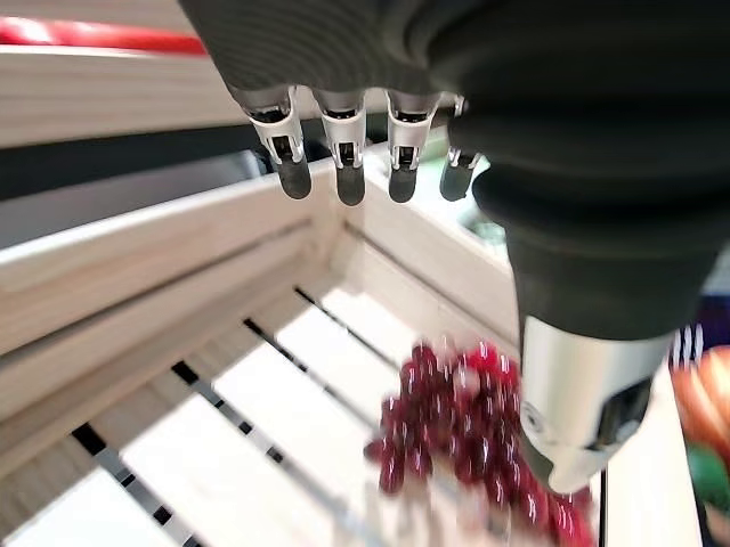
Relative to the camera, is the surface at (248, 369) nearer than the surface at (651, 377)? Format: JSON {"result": false}
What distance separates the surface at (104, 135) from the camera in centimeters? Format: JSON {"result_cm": 24.0}
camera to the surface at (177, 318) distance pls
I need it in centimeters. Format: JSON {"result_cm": 33.1}
